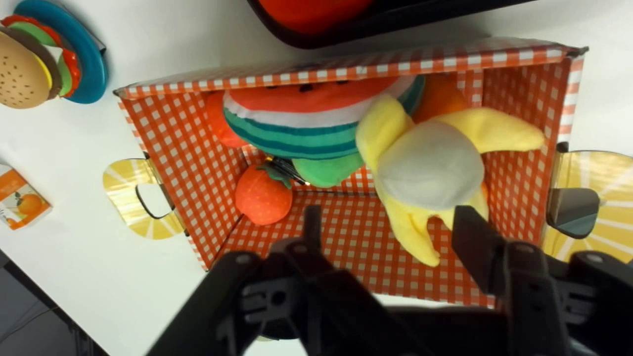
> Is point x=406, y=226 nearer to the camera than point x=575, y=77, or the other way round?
point x=575, y=77
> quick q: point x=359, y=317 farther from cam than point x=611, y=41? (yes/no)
no
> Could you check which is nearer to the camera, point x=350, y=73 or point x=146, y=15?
point x=350, y=73
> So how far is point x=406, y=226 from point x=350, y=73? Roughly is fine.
4 in
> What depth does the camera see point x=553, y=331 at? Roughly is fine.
3 in
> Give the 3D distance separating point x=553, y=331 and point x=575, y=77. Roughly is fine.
5 in
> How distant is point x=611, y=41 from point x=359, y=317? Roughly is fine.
10 in
